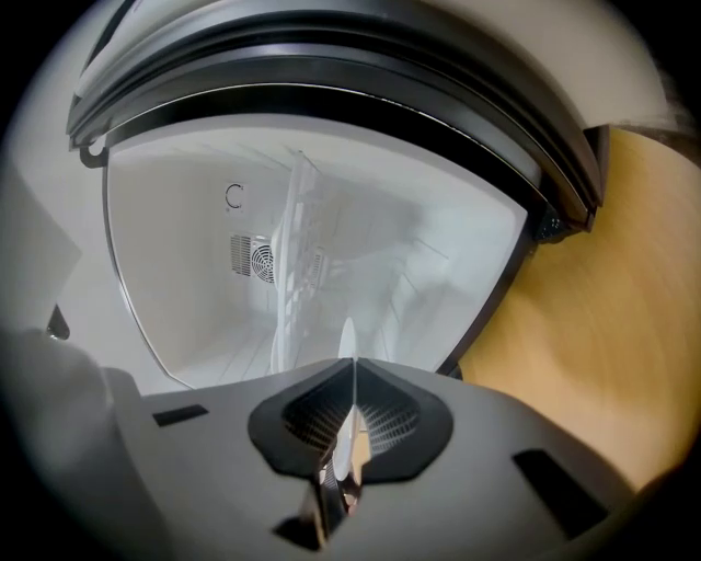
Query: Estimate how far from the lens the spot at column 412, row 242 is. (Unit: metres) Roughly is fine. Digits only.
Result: 0.29
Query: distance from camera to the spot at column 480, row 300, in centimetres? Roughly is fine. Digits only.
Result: 14
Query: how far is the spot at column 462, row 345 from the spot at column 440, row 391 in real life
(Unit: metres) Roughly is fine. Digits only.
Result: 0.12
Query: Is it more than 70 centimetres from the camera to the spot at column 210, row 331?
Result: No
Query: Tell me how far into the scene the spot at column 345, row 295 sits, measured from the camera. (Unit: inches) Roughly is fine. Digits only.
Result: 14
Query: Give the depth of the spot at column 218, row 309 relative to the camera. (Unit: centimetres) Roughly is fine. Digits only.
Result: 31
